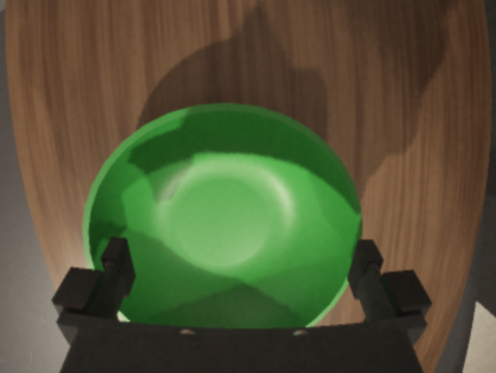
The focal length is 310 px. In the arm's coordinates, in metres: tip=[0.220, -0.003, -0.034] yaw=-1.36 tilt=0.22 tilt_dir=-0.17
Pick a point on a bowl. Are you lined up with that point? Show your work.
Bowl: pixel (227, 219)
Spot straight below the gripper: (235, 226)
Offset right in the picture ≈ -0.005 m
Offset up in the picture ≈ 0.005 m
Picture right, in the arm's axes = (cos(yaw), sin(yaw)) = (cos(-1.36), sin(-1.36)) = (0.209, -0.978)
Picture up, in the arm's axes = (-sin(yaw), cos(yaw)) = (0.978, 0.209)
Move = offset right * picture right + offset up * picture up = -0.005 * (0.209, -0.978) + 0.005 * (0.978, 0.209) = (0.004, 0.006) m
Goal = tip + move = (0.220, -0.003) + (0.004, 0.006) = (0.224, 0.003) m
Distance to move = sqrt(0.004^2 + 0.006^2) = 0.007 m
Lined up (within 0.02 m)? 0.007 < 0.02, so yes
